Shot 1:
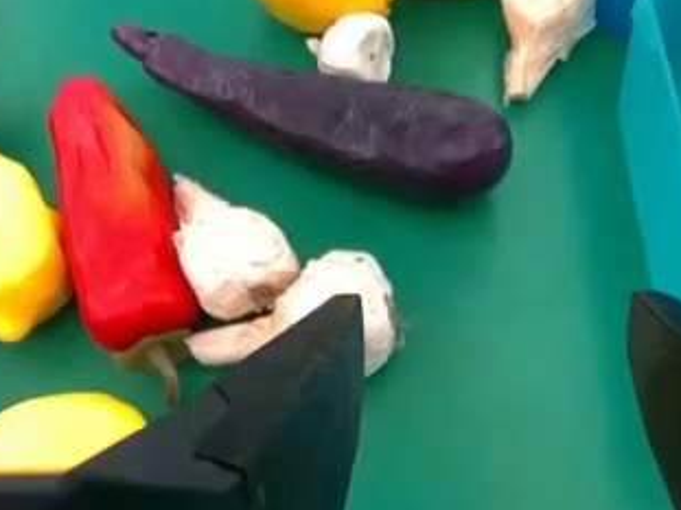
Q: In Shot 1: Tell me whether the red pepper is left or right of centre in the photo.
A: left
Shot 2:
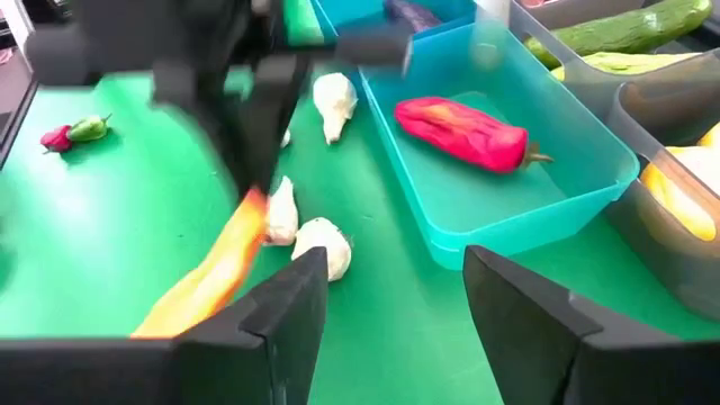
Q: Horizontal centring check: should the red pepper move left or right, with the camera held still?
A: left
